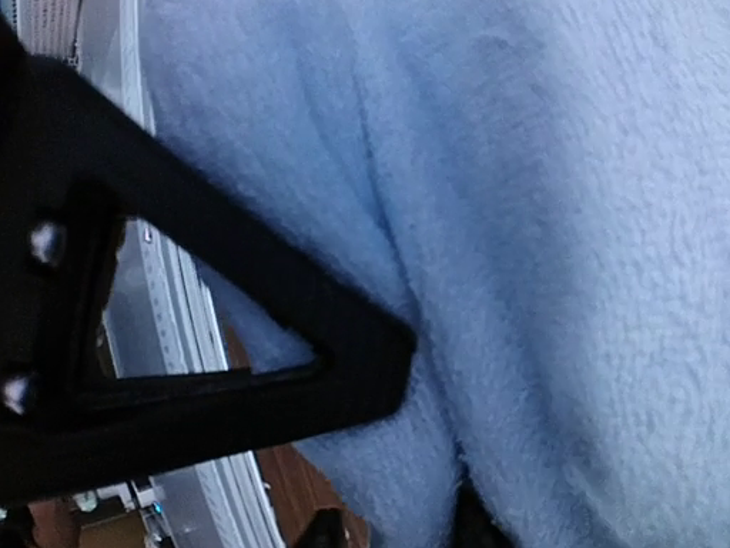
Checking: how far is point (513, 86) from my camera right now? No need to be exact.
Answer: Maybe 6 centimeters.
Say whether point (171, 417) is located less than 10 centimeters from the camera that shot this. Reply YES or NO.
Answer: YES
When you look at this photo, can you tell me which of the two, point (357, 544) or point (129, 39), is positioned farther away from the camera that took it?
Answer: That would be point (129, 39).
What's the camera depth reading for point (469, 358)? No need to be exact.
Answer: Depth: 8 centimeters.
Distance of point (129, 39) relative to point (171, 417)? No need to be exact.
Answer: 34 centimeters or so.
